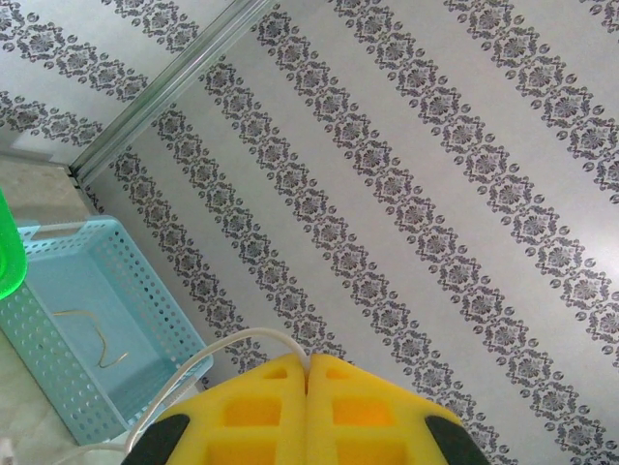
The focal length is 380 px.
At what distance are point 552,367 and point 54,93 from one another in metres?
0.906

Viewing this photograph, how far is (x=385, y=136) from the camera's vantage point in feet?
2.092

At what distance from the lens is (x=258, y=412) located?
74 millimetres

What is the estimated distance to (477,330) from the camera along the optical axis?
610 millimetres

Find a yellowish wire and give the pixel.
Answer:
[103, 342]

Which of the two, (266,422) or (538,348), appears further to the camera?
(538,348)

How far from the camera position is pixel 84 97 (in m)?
0.660

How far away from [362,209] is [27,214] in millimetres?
540

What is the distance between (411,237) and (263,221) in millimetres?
265

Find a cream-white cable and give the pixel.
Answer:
[247, 335]

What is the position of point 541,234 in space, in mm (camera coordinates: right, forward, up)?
(365, 578, 1)

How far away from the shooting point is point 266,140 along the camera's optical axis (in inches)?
27.50

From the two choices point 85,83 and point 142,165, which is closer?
point 85,83

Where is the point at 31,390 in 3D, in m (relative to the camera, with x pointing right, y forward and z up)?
(-0.319, 0.441, -0.182)

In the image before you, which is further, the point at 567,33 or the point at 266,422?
the point at 567,33

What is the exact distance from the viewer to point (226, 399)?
7.1 cm

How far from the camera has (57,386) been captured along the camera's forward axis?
1.444ft

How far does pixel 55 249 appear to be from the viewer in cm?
56.9

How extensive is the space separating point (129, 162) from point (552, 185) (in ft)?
2.533
